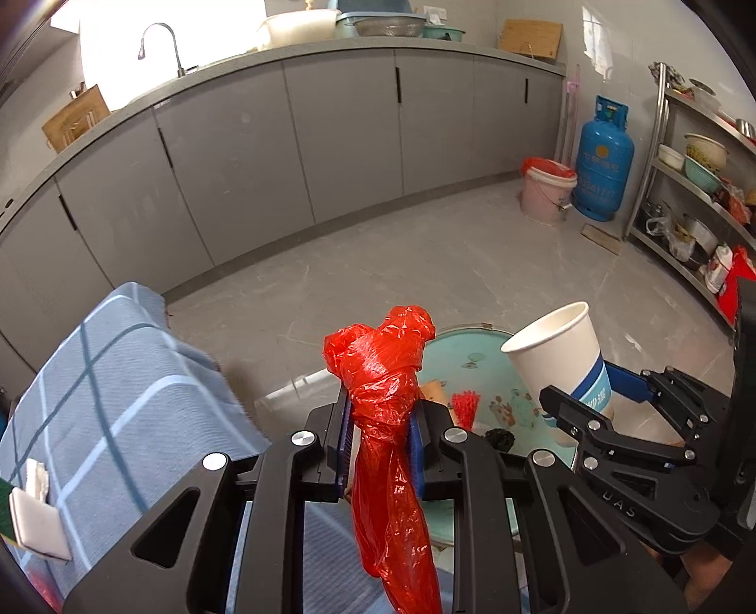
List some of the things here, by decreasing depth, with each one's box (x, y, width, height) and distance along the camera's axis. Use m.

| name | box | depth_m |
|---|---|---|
| pink plastic bucket | [521, 161, 56, 65] | 1.045 |
| red brush | [451, 391, 30, 39] | 0.383 |

